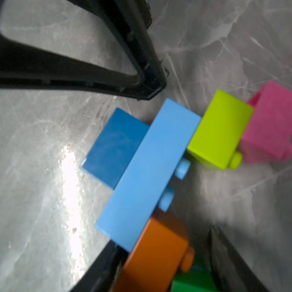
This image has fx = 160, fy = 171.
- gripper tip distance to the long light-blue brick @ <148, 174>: 4 cm
